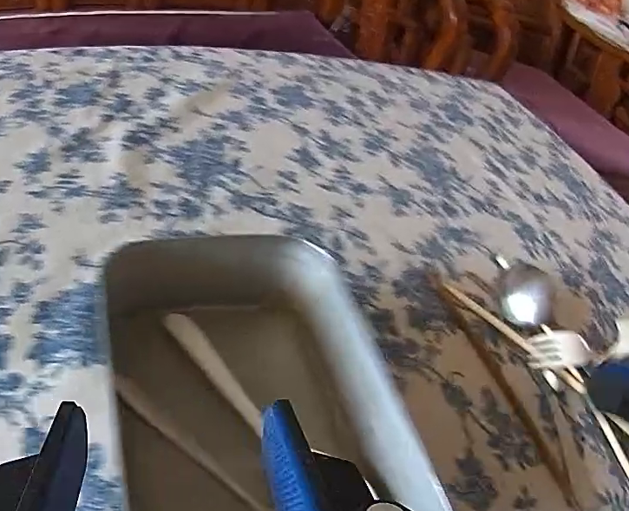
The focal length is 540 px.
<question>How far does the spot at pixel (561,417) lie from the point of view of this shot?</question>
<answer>31.7 centimetres.</answer>
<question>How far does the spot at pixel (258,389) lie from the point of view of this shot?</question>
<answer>27.1 centimetres.</answer>
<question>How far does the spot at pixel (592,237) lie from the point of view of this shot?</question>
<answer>52.2 centimetres.</answer>
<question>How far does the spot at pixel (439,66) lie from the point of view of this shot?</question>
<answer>88.8 centimetres.</answer>
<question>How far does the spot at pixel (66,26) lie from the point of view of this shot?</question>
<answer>94.4 centimetres.</answer>
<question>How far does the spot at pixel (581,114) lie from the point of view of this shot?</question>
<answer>123.2 centimetres.</answer>
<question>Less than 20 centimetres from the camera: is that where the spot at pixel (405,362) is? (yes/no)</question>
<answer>No.</answer>
